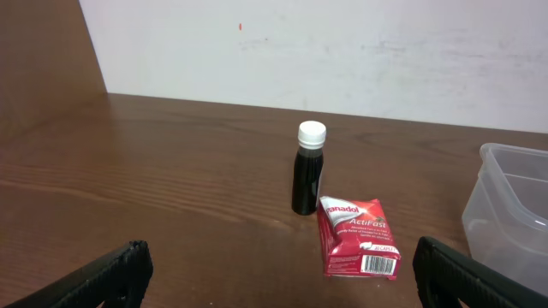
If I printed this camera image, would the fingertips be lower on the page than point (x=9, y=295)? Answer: No.
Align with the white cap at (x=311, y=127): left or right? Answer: Hmm, right.
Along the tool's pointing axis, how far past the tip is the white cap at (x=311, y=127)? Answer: About 8.4 inches.
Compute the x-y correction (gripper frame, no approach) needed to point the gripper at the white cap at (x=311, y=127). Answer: It's 1.5 inches right and 1.3 inches down in the gripper's frame.
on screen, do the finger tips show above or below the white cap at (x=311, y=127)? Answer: In the photo, the finger tips are below the white cap at (x=311, y=127).
